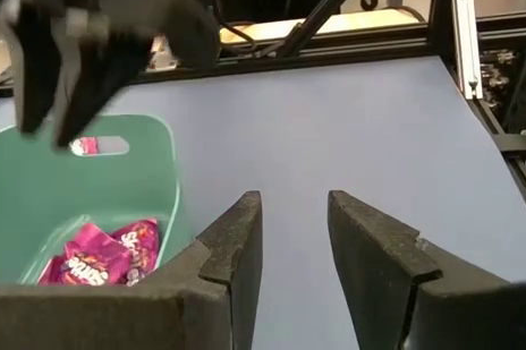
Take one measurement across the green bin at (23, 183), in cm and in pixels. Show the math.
Physical size ≈ 13.9 cm
Endpoints: (12, 128), (42, 268)
Apparent size = √((42 − 12)² + (268 − 128)²) = 143 px
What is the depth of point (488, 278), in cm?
6.0
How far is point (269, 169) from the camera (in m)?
0.412
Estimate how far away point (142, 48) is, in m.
0.188
